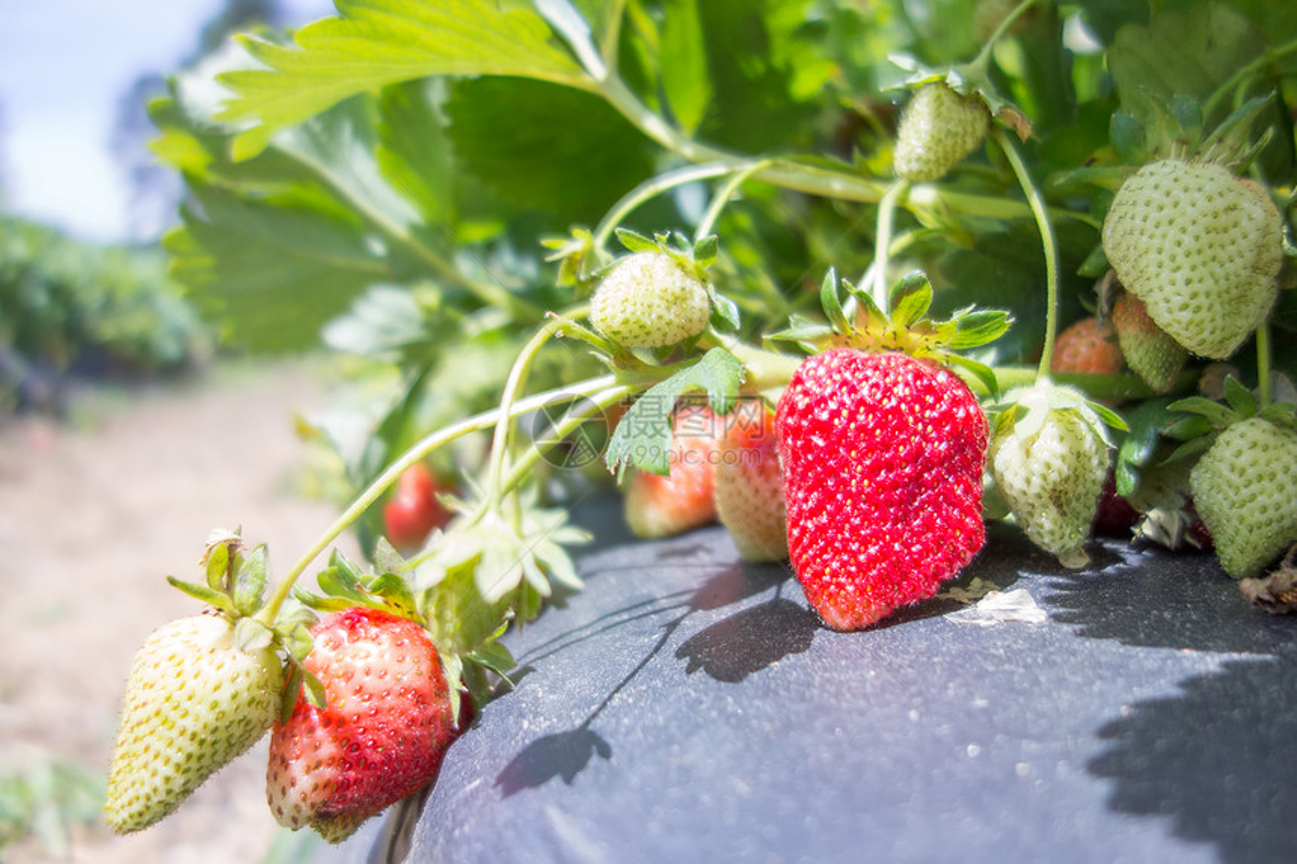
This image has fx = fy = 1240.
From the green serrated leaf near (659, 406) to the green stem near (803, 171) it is 7 centimeters.
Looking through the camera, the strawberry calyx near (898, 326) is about 19 centimeters away.
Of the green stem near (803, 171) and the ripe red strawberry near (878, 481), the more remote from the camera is the green stem.
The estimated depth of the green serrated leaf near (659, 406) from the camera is 18 centimeters.
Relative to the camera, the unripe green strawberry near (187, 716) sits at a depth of 18 centimeters.
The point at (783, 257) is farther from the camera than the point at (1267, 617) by 14 centimeters.
